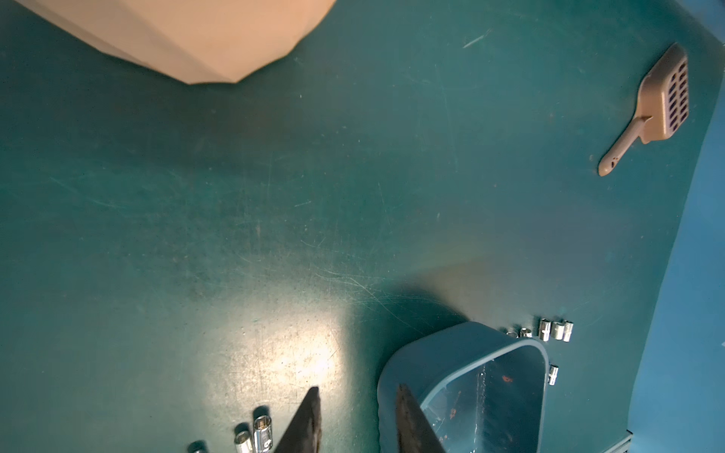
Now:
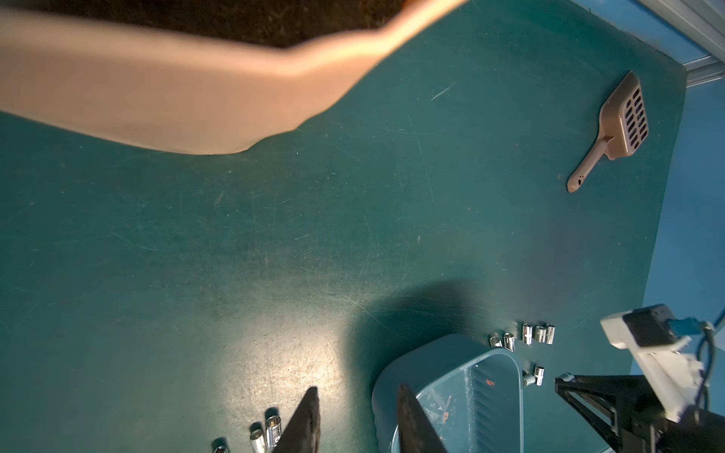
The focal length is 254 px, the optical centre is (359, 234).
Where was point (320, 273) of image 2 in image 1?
[323, 249]
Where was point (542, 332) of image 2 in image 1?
[560, 328]
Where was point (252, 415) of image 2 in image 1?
[237, 414]
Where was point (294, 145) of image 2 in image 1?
[297, 86]
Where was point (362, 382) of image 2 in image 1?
[366, 379]
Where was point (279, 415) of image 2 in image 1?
[270, 415]
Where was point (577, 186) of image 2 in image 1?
[609, 169]
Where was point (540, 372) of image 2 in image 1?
[554, 370]
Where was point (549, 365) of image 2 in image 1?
[563, 364]
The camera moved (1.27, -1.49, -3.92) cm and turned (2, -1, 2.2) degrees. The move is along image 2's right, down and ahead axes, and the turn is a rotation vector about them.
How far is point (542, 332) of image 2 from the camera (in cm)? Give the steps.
In image 1: (560, 328)
Lens distortion: small
Corrected for the turn = (560, 328) rotated by (-2, 1, -2.2) degrees = (574, 332)
Disparity in x = 574 - 542 = 32 px
Pixels from centre = 574 - 359 = 215 px
Depth = (focal length × move right - pixels from centre × move ahead) / disparity = (254 × 1.27 - 215 × (-3.92)) / 32 = (322.58 - (-842.8)) / 32 = 1165.38 / 32 = 36.4 cm
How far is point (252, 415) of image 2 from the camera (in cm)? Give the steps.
In image 1: (237, 414)
Lens distortion: small, but non-square pixels can throw off triangulation
Depth by eye ≈ 22.7 cm
